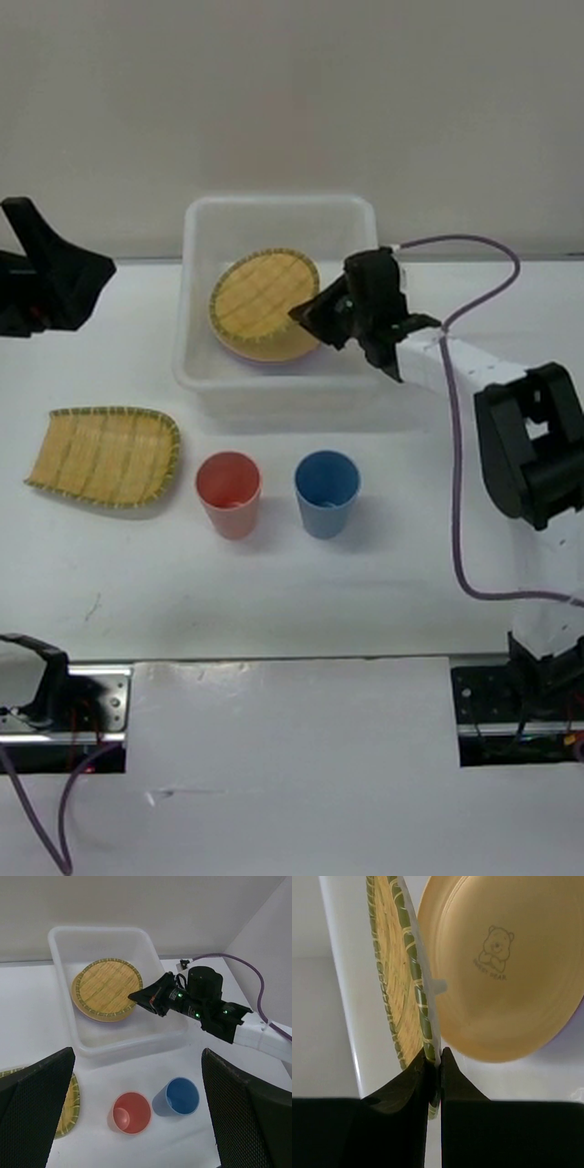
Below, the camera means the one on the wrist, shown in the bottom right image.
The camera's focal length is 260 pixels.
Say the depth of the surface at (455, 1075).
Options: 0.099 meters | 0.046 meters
0.099 meters
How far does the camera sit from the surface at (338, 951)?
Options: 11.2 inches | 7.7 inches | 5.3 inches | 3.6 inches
11.2 inches
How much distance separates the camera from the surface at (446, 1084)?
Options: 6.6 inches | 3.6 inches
3.6 inches
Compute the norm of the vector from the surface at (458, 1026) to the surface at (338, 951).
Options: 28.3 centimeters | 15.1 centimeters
15.1 centimeters
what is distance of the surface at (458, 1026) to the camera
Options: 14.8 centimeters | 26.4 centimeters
26.4 centimeters
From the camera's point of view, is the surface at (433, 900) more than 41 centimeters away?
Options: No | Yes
No
